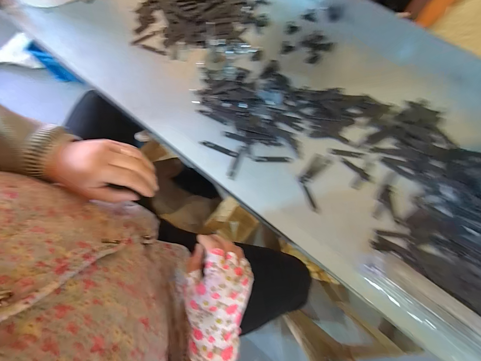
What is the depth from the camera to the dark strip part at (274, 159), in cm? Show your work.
Edges: (253, 159), (292, 159)
Real size across the view ≈ 5.6 cm
Size in the image = 292 − 253 = 39 px
Focal length ≈ 210 px
Depth = focal length × real size / size in the image = 210 × 5.6 / 39 = 30.2 cm
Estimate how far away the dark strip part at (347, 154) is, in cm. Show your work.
Edges: (330, 150), (363, 155)
Real size across the view ≈ 4.9 cm
Size in the image = √((363 − 330)² + (155 − 150)²) = 33 px
Depth = focal length × real size / size in the image = 210 × 4.9 / 33 = 31.2 cm
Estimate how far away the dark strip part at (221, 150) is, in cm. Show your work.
Edges: (200, 141), (237, 155)
Real size across the view ≈ 5.8 cm
Size in the image = √((237 − 200)² + (155 − 141)²) = 40 px
Depth = focal length × real size / size in the image = 210 × 5.8 / 40 = 30.4 cm
